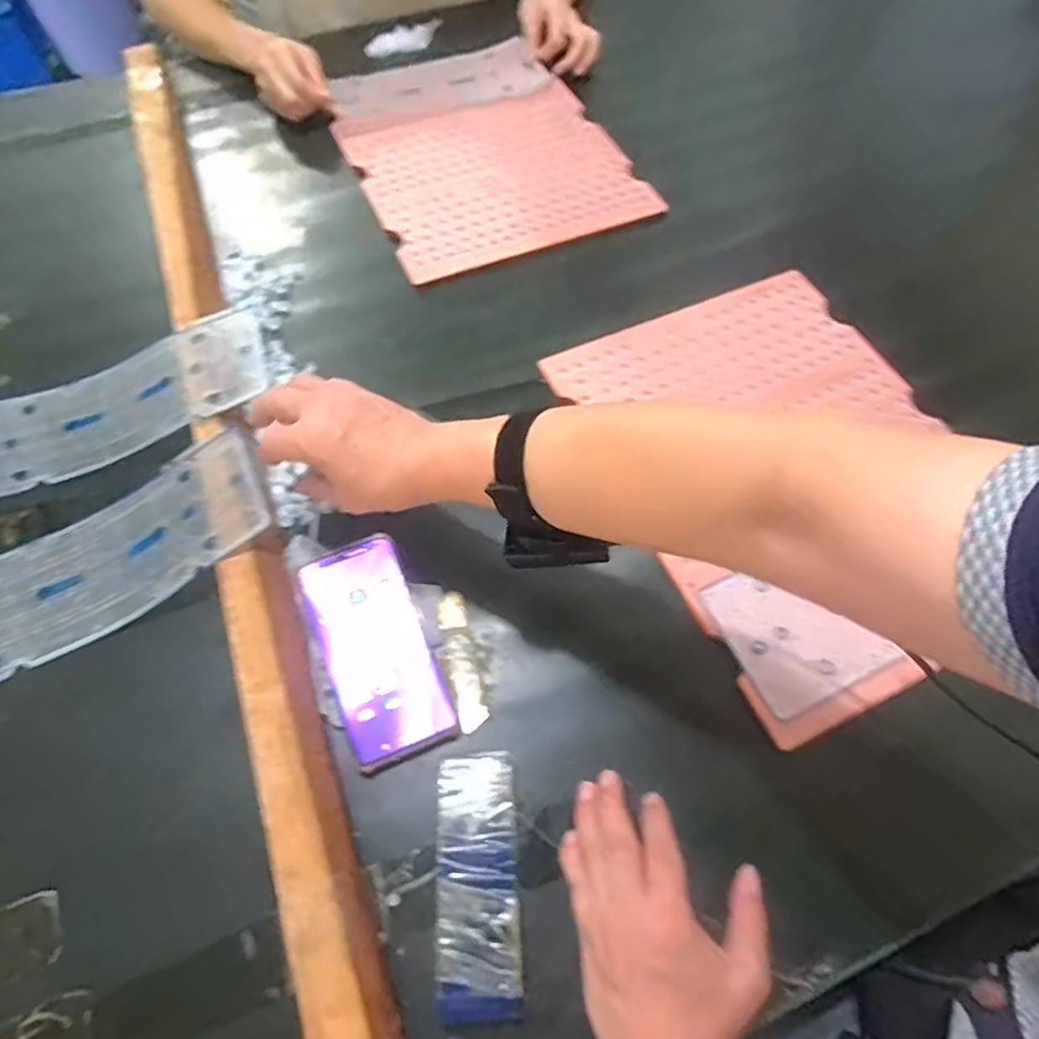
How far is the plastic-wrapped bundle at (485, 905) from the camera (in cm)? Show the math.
Edges: (469, 756), (482, 1024)
Actual size ≈ 16.8 cm
Size in the image = √((482 - 469)² + (1024 - 756)²) = 268 px
Focal length ≈ 650 px
Distance from the camera = focal length · actual size / size in the image = 650 · 16.8 / 268 = 40.7 cm
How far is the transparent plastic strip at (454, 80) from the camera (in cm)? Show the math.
Edges: (334, 112), (539, 64)
Actual size ≈ 26.0 cm
Size in the image = √((539 - 334)² + (112 - 64)²) = 211 px
Distance from the camera = focal length · actual size / size in the image = 650 · 26.0 / 211 = 80.1 cm
